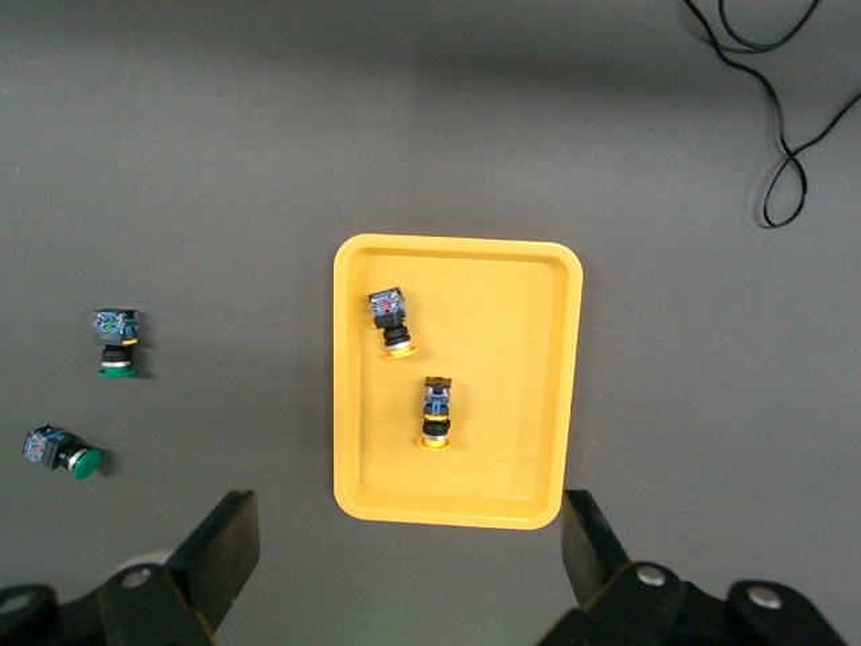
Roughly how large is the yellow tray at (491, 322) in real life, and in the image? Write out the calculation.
Actual size ≈ 33.7 cm
Opposite edges: (445, 524), (460, 238)
Size in the image = sqrt((460 - 445)^2 + (524 - 238)^2) = 286 px
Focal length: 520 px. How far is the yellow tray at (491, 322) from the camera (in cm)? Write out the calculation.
Depth = focal length * actual size / size in the image = 520 * 33.7 / 286 = 61.3 cm
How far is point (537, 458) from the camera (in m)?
0.625
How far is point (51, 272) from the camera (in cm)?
61.6
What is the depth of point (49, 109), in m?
0.579
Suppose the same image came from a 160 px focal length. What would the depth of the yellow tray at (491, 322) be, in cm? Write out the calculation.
Depth = focal length * actual size / size in the image = 160 * 33.7 / 286 = 18.9 cm
